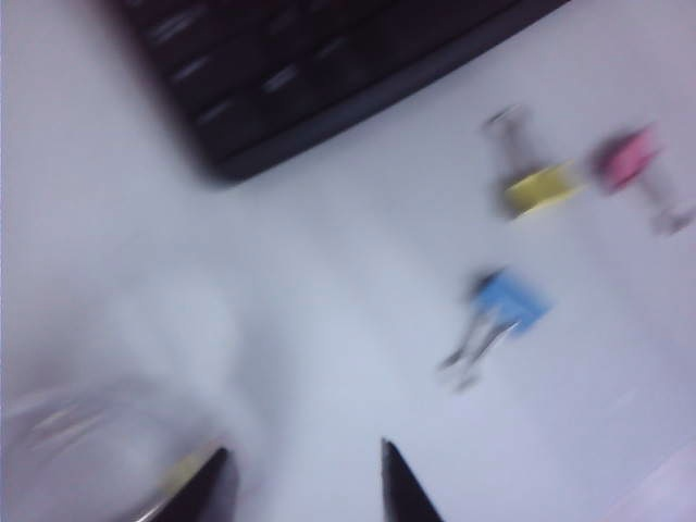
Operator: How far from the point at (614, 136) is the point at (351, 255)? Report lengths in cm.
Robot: 13.5 centimetres
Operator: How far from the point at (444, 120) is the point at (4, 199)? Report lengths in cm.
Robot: 18.2 centimetres
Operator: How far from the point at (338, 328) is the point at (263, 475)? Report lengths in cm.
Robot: 6.2 centimetres
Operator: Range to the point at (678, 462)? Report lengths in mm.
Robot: 211 millimetres
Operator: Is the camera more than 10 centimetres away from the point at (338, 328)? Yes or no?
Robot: yes
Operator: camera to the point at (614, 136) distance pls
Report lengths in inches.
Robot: 9.0 inches
